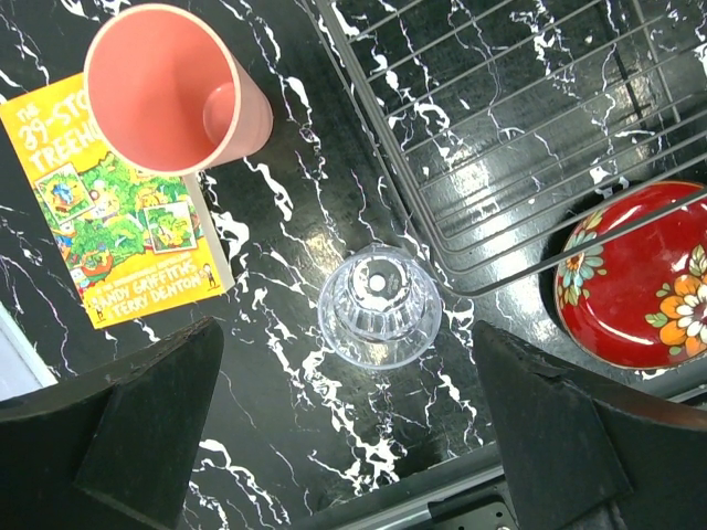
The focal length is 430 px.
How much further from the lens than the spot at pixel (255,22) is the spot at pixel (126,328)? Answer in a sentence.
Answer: Taking the spot at pixel (255,22) as the reference, the spot at pixel (126,328) is farther away by 6.8 cm.
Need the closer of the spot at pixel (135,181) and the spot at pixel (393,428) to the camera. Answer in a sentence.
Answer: Of the spot at pixel (135,181) and the spot at pixel (393,428), the camera is closer to the spot at pixel (135,181).
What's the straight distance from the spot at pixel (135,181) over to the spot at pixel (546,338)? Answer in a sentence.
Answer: The direct distance between the spot at pixel (135,181) and the spot at pixel (546,338) works out to 37.6 cm.
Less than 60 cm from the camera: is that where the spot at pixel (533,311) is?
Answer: yep
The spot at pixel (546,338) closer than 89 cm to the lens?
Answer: yep
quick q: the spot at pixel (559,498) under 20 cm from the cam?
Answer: yep
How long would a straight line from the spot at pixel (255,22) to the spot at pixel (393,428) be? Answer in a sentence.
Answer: The spot at pixel (255,22) and the spot at pixel (393,428) sit about 37.5 cm from each other.
